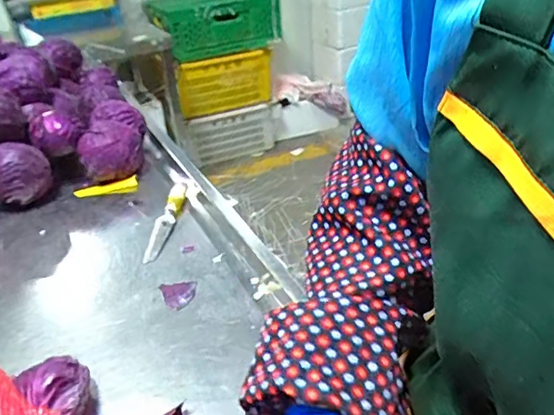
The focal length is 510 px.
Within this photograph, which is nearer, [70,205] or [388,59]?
[388,59]

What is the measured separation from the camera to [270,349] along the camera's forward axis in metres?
0.30

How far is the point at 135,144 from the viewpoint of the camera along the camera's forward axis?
3.216 feet

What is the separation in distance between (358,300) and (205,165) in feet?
8.31

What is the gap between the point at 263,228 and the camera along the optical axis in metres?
2.35

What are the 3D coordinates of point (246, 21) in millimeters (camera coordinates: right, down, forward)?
(-169, -1021, 2791)

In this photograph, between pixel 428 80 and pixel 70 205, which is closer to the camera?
pixel 428 80

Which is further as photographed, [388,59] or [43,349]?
[43,349]

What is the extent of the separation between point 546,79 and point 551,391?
13.3 cm

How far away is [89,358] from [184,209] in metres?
0.34

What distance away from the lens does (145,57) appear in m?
2.31

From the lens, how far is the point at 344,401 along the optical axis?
0.863ft

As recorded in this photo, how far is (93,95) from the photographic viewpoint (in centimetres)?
119.5

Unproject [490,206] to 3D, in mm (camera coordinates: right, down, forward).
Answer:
(101, 0, 241)

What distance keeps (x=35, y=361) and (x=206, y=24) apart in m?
2.43

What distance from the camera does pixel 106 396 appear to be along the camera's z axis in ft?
1.74

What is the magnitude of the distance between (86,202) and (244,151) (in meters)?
2.06

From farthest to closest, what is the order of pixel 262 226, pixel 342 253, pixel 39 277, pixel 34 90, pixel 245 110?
pixel 245 110 → pixel 262 226 → pixel 34 90 → pixel 39 277 → pixel 342 253

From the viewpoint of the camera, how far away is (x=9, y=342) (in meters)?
0.62

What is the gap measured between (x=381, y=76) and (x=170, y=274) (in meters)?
0.49

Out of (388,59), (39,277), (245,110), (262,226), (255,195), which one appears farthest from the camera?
(245,110)

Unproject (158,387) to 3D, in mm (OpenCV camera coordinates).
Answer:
(-124, 188, 533)

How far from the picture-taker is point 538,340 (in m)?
0.22
